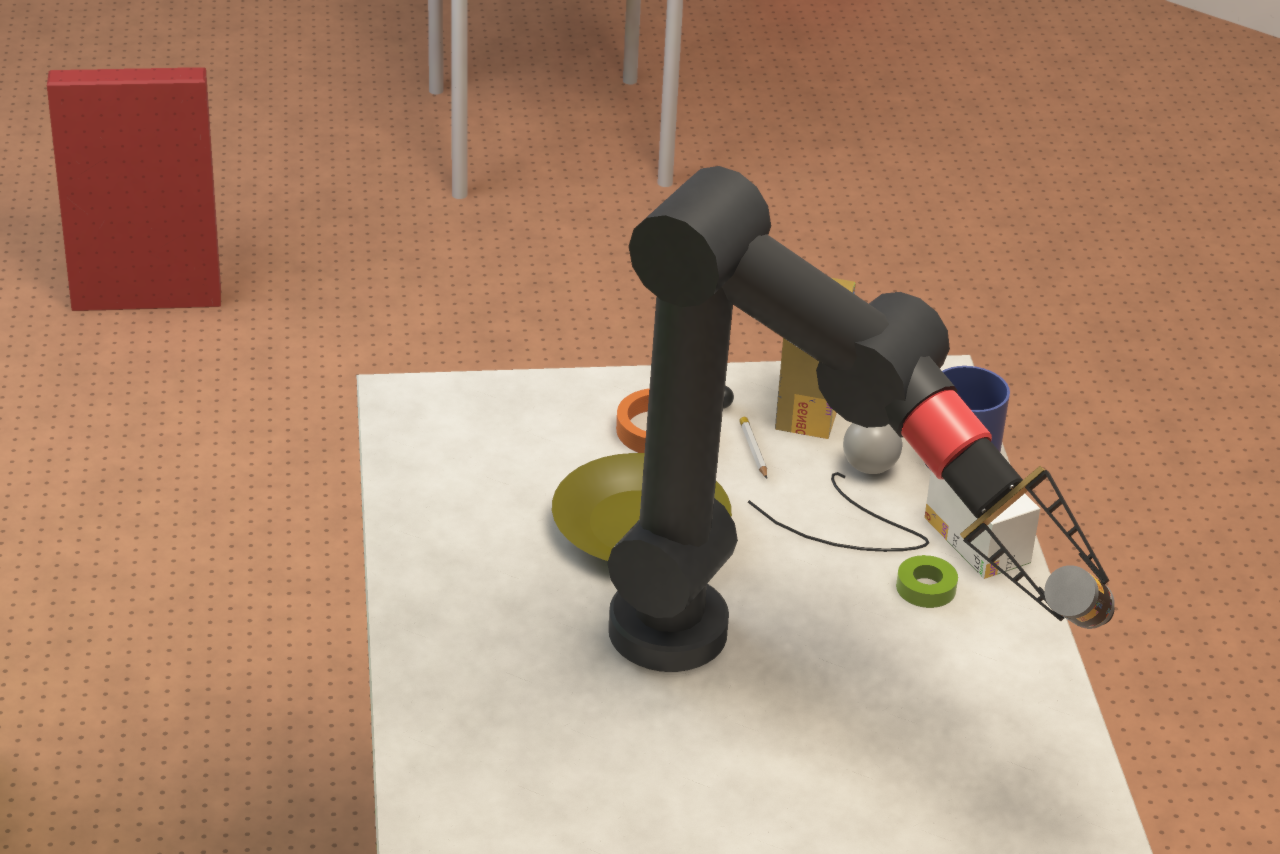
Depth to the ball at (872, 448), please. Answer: 288 cm
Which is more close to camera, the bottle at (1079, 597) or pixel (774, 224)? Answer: The bottle at (1079, 597)
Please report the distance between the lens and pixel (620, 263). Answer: 453 cm
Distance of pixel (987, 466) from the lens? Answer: 242 cm
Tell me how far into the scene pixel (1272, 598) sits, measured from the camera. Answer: 388 cm
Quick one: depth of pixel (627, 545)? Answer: 257 cm
